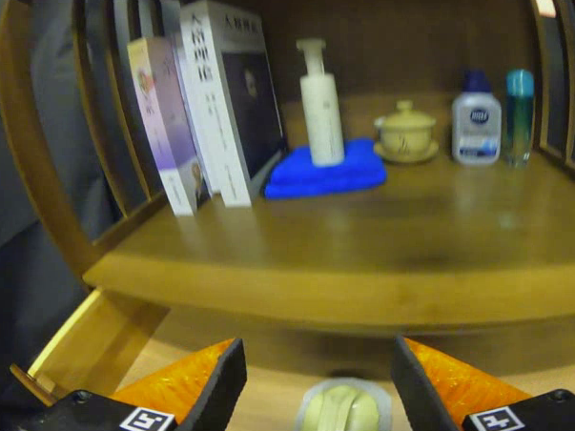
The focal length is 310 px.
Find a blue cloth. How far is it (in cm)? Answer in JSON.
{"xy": [298, 178], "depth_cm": 33.9}
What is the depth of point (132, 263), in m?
0.258
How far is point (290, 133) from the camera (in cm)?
46.5
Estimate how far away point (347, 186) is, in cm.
33.4
